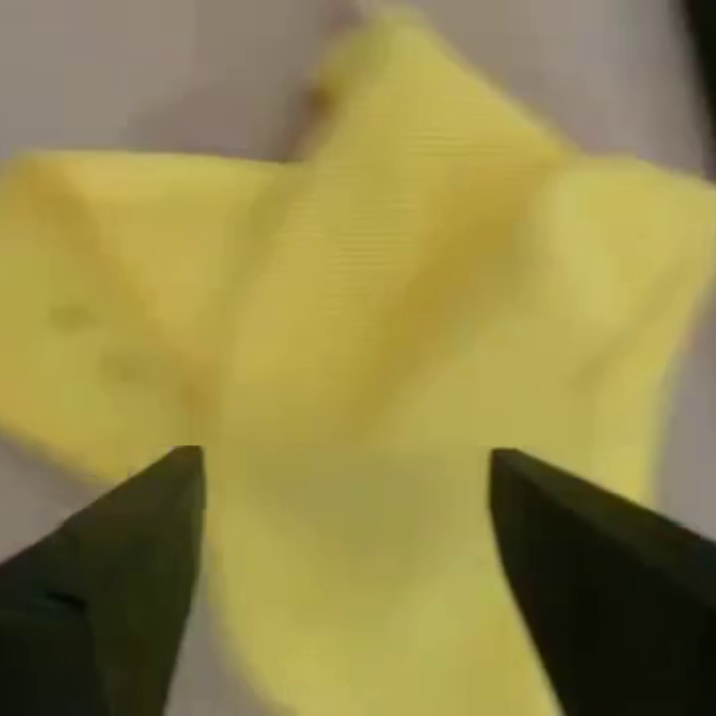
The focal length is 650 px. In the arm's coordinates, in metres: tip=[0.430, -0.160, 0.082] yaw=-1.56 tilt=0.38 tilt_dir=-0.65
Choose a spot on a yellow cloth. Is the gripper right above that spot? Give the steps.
Yellow cloth: at (327, 341)
Where the gripper would land: (272, 414)
Error right in the picture ≈ 0.014 m
Error up in the picture ≈ 0.019 m
Picture right, in the arm's axes = (cos(yaw), sin(yaw)) = (cos(-1.56), sin(-1.56)) = (0.011, -1.000)
Picture up, in the arm's axes = (-sin(yaw), cos(yaw)) = (1.000, 0.011)
Move = error right × picture right + error up × picture up = 0.014 × (0.011, -1.000) + 0.019 × (1.000, 0.011) = (0.019, -0.014) m
Target = tip + move = (0.430, -0.160) + (0.019, -0.014) = (0.449, -0.174) m
Distance to move = √(0.019² + (-0.014)²) = 0.024 m
Lined up (within 0.02 m)? 0.024 ≥ 0.02, so no
